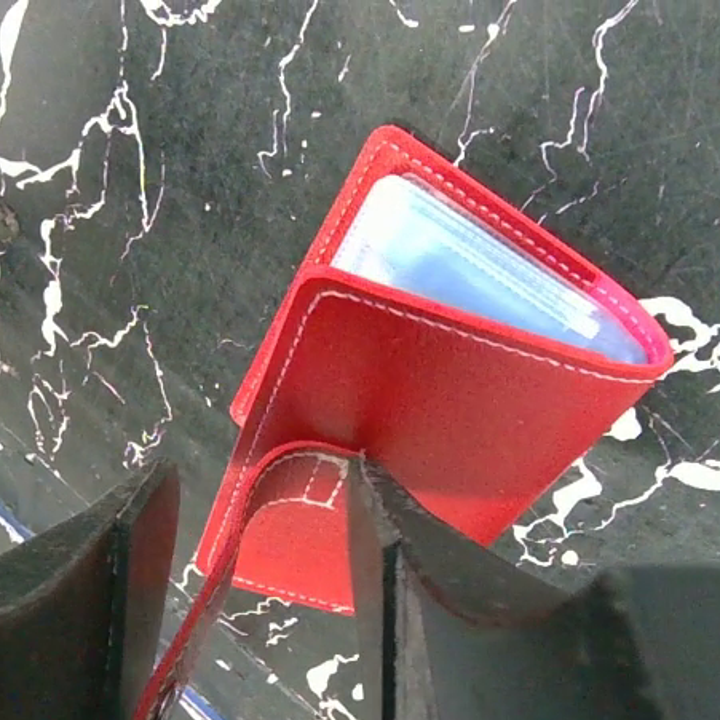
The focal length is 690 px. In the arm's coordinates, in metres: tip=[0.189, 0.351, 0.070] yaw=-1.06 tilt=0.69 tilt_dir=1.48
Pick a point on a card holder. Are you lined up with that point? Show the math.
Card holder: at (395, 375)
Where the gripper would land if lowered straight down: (258, 472)
Error right in the image ≈ 0.025 m
Error up in the image ≈ 0.027 m
Image right, in the arm's axes = (cos(yaw), sin(yaw)) = (cos(-1.06), sin(-1.06)) = (0.489, -0.872)
Image up, in the arm's axes = (-sin(yaw), cos(yaw)) = (0.872, 0.489)
Move = error right × image right + error up × image up = 0.025 × (0.489, -0.872) + 0.027 × (0.872, 0.489) = (0.036, -0.009) m
New position = tip + move = (0.189, 0.351) + (0.036, -0.009) = (0.225, 0.342) m
Length of the move = √(0.036² + (-0.009)²) = 0.037 m
Lined up (within 0.02 m)? 0.037 ≥ 0.02, so no
